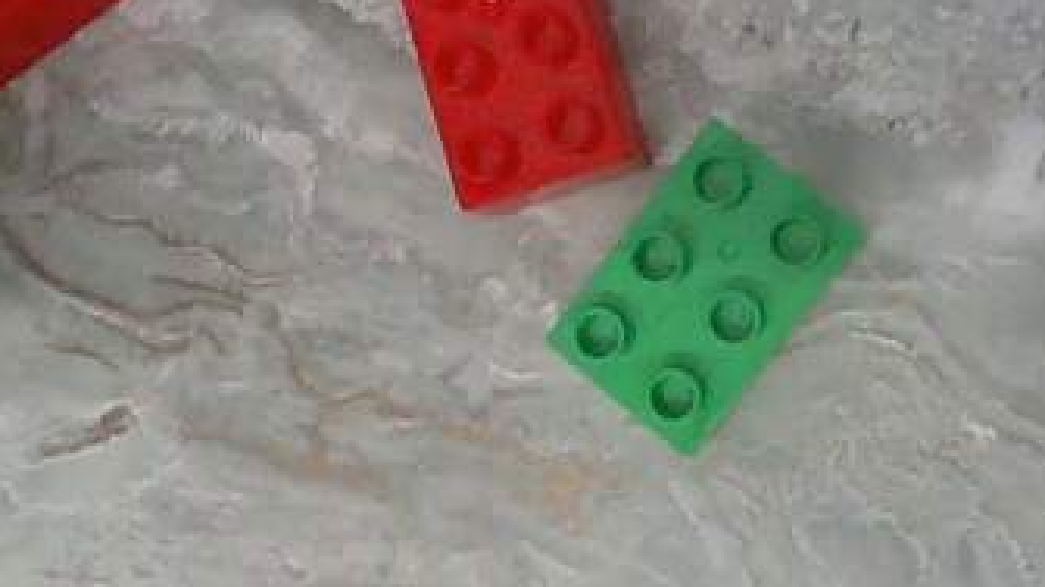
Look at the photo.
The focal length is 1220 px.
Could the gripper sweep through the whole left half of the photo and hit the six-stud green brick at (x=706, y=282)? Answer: No
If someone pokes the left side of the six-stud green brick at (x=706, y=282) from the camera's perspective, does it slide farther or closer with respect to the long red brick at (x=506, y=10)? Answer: Farther
